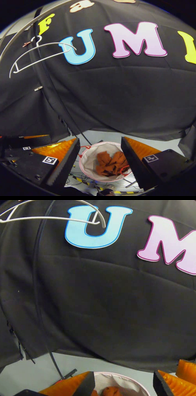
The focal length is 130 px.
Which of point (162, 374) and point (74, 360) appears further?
point (74, 360)

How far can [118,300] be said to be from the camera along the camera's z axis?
2.104 ft

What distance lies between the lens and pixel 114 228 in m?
0.488

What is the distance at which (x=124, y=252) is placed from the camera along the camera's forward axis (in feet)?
1.758

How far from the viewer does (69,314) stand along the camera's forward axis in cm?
77.2

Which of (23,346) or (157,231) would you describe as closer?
(157,231)

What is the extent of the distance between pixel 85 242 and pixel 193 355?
1.219 m

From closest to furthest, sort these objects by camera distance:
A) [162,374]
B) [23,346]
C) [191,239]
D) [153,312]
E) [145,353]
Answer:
1. [162,374]
2. [191,239]
3. [153,312]
4. [145,353]
5. [23,346]

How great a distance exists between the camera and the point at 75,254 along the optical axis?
0.594 meters

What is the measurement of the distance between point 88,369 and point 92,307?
2.065 feet

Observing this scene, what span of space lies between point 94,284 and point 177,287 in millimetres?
426

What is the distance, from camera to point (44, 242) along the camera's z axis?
0.605 m

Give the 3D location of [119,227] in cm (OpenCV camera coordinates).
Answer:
(7.5, -37.4, 48.3)

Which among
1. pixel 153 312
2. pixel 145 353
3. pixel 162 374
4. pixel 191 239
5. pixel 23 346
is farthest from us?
pixel 23 346

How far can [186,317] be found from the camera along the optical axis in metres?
0.582

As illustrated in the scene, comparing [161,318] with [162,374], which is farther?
[161,318]

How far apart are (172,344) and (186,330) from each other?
0.518 ft

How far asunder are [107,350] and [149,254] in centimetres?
77.4

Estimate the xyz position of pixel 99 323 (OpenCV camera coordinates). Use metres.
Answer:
(0.006, 0.177, 0.742)

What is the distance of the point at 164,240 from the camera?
457mm

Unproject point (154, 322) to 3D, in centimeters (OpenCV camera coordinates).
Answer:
(32.4, 15.7, 64.3)

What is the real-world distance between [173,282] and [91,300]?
44.7 centimetres

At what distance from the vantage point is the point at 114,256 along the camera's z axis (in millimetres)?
555
